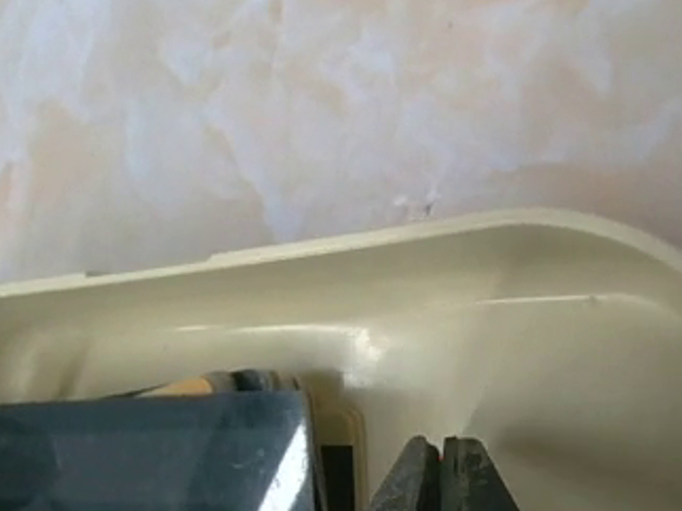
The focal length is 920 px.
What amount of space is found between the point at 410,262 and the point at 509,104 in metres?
0.033

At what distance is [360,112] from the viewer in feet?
0.583

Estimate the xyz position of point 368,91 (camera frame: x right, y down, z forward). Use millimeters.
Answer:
(6, -31, 177)

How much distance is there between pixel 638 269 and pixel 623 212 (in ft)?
0.040

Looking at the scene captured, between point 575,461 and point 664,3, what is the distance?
0.077 meters

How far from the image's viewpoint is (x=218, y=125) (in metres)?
0.196

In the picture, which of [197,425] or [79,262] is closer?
[197,425]

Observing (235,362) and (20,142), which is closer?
(235,362)

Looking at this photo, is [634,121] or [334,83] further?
[334,83]

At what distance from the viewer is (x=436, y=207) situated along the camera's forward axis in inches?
6.58

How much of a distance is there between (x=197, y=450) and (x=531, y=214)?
0.072 metres

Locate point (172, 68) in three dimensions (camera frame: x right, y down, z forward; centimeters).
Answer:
(-3.5, -3.9, 20.4)

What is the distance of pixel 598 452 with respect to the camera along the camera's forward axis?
0.476 feet

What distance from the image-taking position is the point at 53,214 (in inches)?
8.68

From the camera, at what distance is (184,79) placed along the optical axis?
0.202m

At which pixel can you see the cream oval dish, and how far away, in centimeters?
(676, 387), 13.9 centimeters

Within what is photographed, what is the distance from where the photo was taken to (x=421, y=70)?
0.561ft

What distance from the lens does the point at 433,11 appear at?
171 mm
